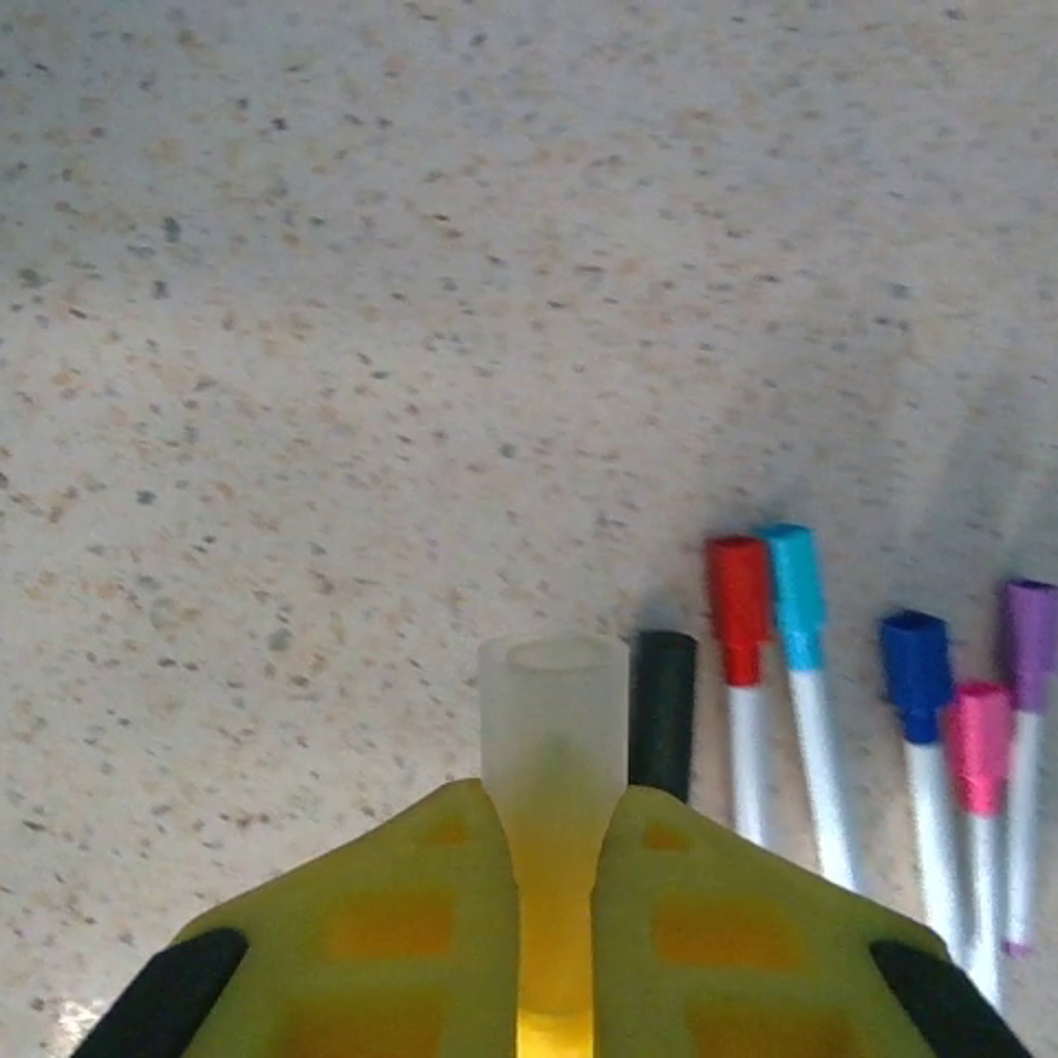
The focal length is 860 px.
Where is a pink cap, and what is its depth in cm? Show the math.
Location: (979, 715)
Edges: (978, 682), (978, 814)
Size in the image = 814 - 682 = 132 px
Physical size ≈ 3.7 cm
Depth = focal length * physical size / size in the image = 860 * 3.7 / 132 = 24.1 cm
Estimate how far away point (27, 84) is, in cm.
15.4
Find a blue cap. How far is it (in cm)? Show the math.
Location: (911, 638)
Edges: (910, 612), (926, 743)
Size in the image = sqrt((926 - 910)^2 + (743 - 612)^2) = 132 px
Physical size ≈ 3.5 cm
Depth = focal length * physical size / size in the image = 860 * 3.5 / 132 = 22.8 cm
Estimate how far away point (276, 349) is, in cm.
17.2
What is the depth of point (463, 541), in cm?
18.8
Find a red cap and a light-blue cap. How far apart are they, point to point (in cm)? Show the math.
Red cap: pixel (741, 574), depth ≈ 19.7 cm
Light-blue cap: pixel (799, 596), depth ≈ 20.2 cm
Difference across the image ≈ 1.6 cm
Depth difference = 20.2 - 19.7 = 0.5 cm
Distance = sqrt(difference across the image^2 + depth difference^2) = sqrt(1.6^2 + 0.5^2) = 1.7 cm
